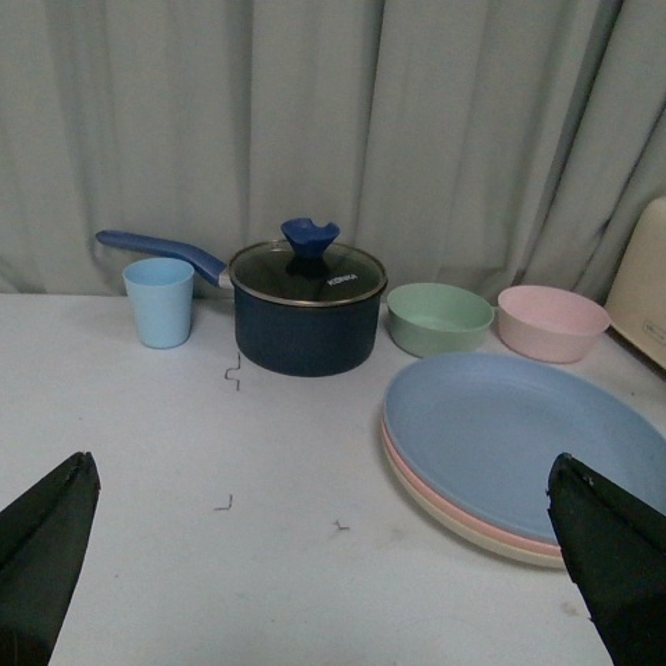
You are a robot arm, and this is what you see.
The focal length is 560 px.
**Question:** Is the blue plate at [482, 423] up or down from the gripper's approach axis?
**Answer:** down

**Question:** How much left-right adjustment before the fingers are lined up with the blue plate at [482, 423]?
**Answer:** 0.191 m right

